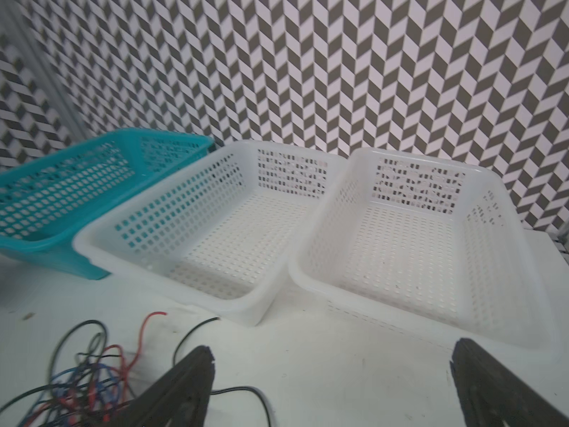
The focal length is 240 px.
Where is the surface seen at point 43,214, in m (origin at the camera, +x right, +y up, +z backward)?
(-0.476, -0.002, -0.550)

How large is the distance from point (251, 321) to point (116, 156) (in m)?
0.559

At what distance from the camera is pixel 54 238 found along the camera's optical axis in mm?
369

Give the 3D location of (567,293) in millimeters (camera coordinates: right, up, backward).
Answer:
(455, -119, -318)

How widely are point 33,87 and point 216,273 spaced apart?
0.652 meters

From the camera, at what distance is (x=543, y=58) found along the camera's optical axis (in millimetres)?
297

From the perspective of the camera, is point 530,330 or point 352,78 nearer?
point 530,330

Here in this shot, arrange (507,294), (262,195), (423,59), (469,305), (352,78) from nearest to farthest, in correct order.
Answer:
(507,294) → (469,305) → (423,59) → (352,78) → (262,195)

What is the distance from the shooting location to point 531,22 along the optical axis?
287mm

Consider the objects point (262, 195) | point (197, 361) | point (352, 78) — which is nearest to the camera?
point (197, 361)

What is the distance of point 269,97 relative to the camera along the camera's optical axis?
49.7cm

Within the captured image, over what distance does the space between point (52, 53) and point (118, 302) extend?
0.625m

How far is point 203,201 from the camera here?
1.569 feet

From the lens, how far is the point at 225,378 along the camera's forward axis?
0.284 m

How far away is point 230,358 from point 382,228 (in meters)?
0.336

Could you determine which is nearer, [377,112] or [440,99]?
[440,99]

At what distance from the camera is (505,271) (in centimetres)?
27.1

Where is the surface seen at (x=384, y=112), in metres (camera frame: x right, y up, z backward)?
(0.187, 0.173, -0.418)

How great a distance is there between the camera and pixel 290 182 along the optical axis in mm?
540

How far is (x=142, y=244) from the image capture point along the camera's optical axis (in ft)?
1.278

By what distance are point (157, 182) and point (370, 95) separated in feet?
1.323

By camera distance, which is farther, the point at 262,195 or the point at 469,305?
the point at 262,195

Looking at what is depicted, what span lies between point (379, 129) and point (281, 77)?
0.210 m
